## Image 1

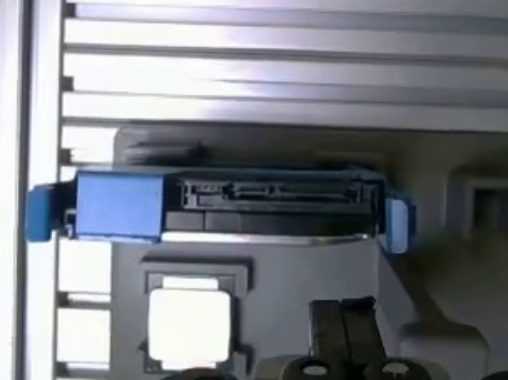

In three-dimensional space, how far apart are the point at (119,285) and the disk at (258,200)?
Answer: 18.3 cm
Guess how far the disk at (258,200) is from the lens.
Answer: 20.5 cm
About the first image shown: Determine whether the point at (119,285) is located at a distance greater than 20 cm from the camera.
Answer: Yes
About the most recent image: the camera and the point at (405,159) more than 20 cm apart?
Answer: Yes
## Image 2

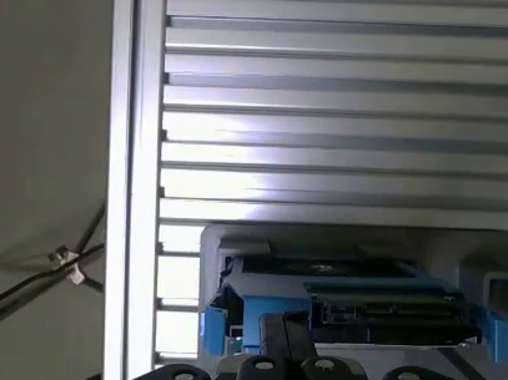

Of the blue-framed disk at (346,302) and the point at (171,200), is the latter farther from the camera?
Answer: Yes
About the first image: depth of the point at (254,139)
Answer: 35.5 cm
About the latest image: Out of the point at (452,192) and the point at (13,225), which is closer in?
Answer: The point at (452,192)
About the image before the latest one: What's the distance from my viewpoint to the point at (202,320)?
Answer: 35.0 cm
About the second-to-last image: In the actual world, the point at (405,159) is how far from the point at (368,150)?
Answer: 2.0 cm
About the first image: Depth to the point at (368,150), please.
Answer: 34.8 cm
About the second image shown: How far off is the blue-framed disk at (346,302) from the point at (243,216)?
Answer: 15.8 cm
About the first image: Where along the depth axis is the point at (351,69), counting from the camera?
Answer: 34.7 cm
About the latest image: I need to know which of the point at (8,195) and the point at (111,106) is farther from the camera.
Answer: The point at (8,195)
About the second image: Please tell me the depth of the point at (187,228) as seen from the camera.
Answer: 34.8 cm
